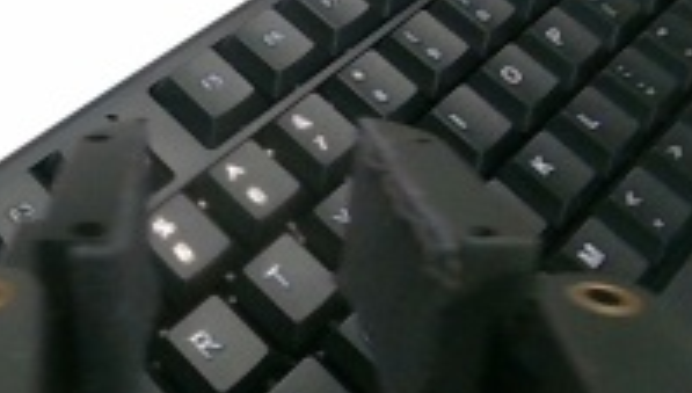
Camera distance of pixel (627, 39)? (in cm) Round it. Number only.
20
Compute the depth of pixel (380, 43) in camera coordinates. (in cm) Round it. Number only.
17
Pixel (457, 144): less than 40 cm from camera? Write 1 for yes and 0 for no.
1
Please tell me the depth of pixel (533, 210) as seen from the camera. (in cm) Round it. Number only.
16
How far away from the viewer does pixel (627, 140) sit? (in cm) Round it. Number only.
18
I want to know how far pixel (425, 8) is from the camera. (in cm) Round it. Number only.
19
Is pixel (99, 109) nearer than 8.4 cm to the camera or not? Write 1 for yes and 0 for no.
0
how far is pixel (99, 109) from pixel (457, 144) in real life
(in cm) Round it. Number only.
7
